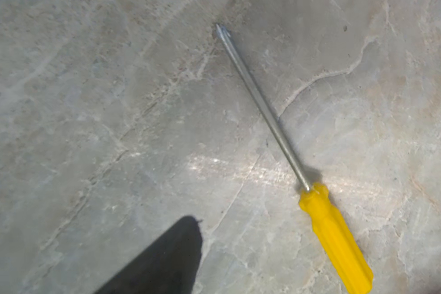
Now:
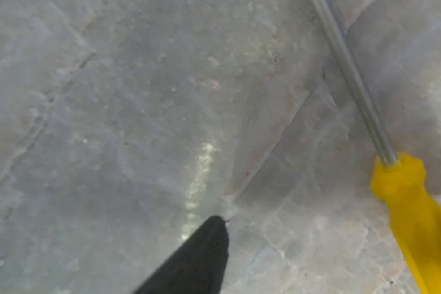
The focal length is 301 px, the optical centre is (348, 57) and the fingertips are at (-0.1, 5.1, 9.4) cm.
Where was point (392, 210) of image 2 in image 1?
[313, 218]
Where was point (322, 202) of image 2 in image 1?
[270, 223]
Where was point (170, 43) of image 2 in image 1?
[176, 138]
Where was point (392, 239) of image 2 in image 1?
[316, 240]
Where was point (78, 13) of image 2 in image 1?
[119, 127]
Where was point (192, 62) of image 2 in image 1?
[189, 147]
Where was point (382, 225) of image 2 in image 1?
[309, 232]
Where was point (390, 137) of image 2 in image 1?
[307, 174]
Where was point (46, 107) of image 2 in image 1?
[89, 189]
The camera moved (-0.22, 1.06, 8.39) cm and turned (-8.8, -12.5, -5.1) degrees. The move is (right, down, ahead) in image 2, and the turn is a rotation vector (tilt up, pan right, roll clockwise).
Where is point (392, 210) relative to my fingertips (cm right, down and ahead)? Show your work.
Match in image 1: (313, 218)
Lens distortion: small, but non-square pixels can throw off triangulation
Depth by eye ≈ 9.5 cm
Right of the camera ≈ 1.4 cm
Down from the camera ≈ 4.5 cm
Offset = (right, down, depth) - fingertips = (1.4, 4.5, 9.5) - (-0.1, 5.1, 9.4) = (1.5, -0.6, 0.1) cm
If I closed now, would that point be between the fingertips? yes
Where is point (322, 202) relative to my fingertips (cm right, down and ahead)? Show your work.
Match in image 1: (270, 223)
Lens distortion: small, but non-square pixels can throw off triangulation
Depth by eye ≈ 10.5 cm
Right of the camera ≈ -0.9 cm
Down from the camera ≈ 4.7 cm
Offset = (right, down, depth) - fingertips = (-0.9, 4.7, 10.5) - (-0.1, 5.1, 9.4) = (-0.8, -0.4, 1.1) cm
If I closed now, would that point be between the fingertips? maybe
